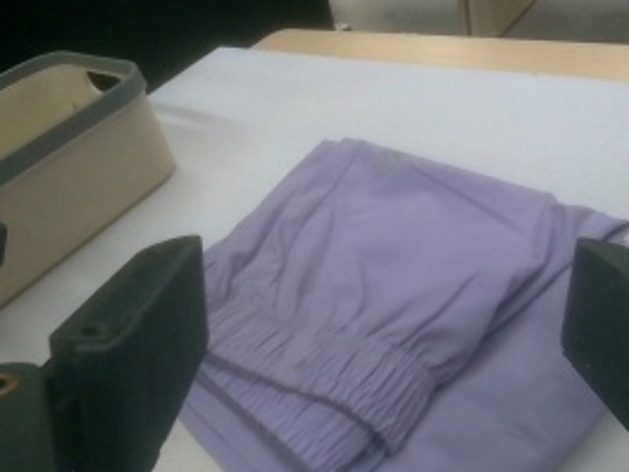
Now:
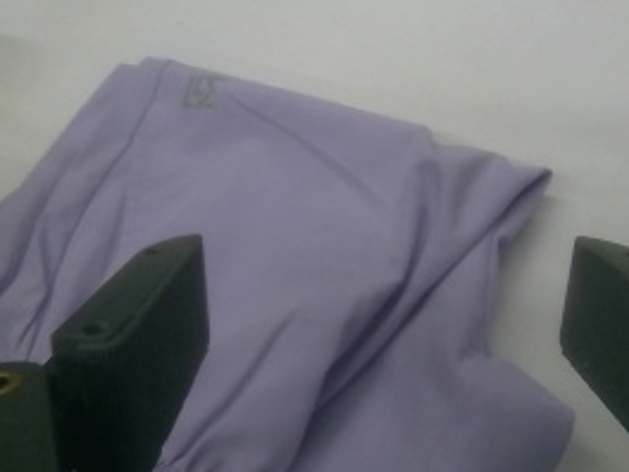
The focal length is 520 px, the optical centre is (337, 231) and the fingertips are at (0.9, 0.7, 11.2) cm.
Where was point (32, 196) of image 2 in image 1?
[270, 209]
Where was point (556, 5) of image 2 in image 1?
out of view
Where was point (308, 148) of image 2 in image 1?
[468, 199]
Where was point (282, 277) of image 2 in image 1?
[453, 266]
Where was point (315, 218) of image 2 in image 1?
[475, 236]
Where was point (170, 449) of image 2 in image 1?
[399, 337]
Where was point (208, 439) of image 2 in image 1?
[425, 332]
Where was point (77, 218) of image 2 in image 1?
[301, 225]
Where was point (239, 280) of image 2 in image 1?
[421, 267]
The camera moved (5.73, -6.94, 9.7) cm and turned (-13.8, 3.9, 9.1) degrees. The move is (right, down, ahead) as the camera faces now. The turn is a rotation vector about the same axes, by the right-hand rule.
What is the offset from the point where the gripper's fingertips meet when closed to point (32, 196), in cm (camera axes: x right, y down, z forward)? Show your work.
In image 1: (270, 209)
Lens distortion: small
With the camera's turn undone = (270, 209) rotated by (13.8, -3.9, -9.1) degrees = (217, 94)
Shift in x = 217 - 32 = 185 px
Pixels from centre = 217 - 337 = -120 px
Depth = (focal length · move right - pixels from centre · move ahead) / shift = (520 · 5.73 - (-120) · 9.7) / 185 = (2979.6 - (-1164)) / 185 = 4143.6 / 185 = 22.4 cm
Right of the camera ≈ -13.3 cm
Down from the camera ≈ -1.5 cm
Offset = (right, down, depth) - fingertips = (-13.3, -1.5, 22.4) - (0.9, 0.7, 11.2) = (-14.2, -2.2, 11.2) cm
Between the fingers? no
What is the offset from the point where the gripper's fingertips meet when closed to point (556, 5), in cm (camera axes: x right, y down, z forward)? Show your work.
In image 1: out of view, so can't triangulate
Estimated depth ≈ 21.3 cm
Right of the camera = (x - centre x) · depth / focal length = (556 - 337) · 21.3 / 520 = 9.0 cm
Down from the camera = (y - centre y) · depth / focal length = (5 - 231) · 21.3 / 520 = -9.3 cm
Offset = (right, down, depth) - fingertips = (9.0, -9.3, 21.3) - (0.9, 0.7, 11.2) = (8.1, -10.0, 10.1) cm
Between the fingers? no
